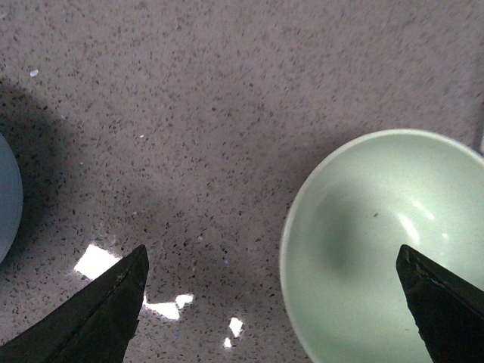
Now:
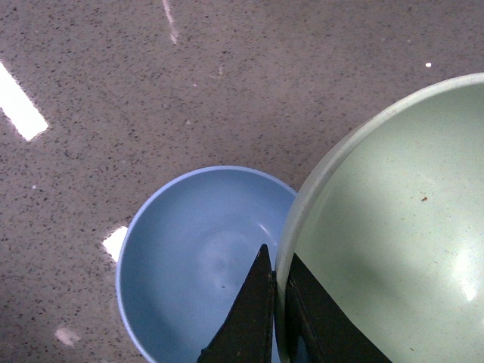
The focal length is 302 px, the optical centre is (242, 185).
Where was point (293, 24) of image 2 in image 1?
out of view
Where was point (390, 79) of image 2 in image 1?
out of view
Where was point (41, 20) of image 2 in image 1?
out of view
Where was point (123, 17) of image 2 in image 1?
out of view
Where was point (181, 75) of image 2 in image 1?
out of view
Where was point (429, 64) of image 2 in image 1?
out of view
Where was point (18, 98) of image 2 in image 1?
out of view
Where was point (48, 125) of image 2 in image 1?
out of view
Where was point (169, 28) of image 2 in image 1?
out of view
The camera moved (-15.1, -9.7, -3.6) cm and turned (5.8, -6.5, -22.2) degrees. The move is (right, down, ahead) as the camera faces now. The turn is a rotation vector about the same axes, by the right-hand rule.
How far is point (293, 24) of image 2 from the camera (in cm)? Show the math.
Match in image 1: out of view, so can't triangulate
Depth by eye ≈ 28.4 cm
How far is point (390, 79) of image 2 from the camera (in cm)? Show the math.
Match in image 1: out of view, so can't triangulate
Depth by eye ≈ 27.8 cm
